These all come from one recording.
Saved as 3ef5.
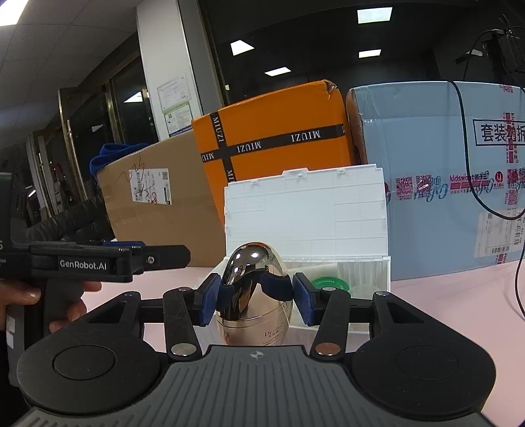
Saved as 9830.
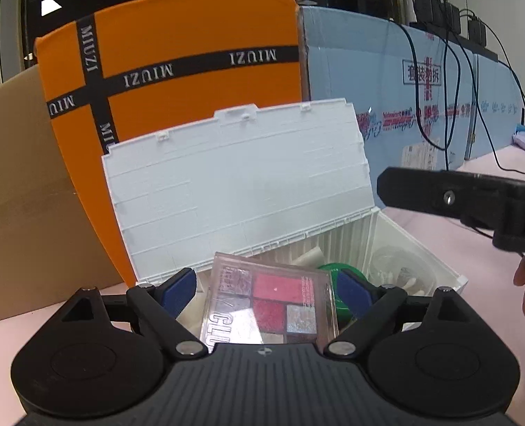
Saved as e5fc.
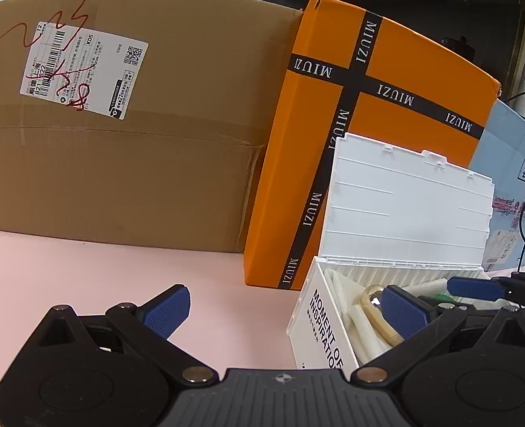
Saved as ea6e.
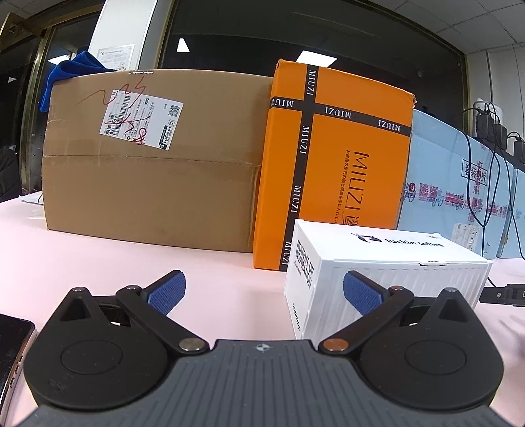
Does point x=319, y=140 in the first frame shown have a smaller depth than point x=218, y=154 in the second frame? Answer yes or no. No
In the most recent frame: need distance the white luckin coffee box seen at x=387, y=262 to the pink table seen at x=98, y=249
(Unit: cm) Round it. 39 cm
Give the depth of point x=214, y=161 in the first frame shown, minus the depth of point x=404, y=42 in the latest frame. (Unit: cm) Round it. -185 cm
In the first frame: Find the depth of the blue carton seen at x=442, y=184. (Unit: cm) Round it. 25 cm
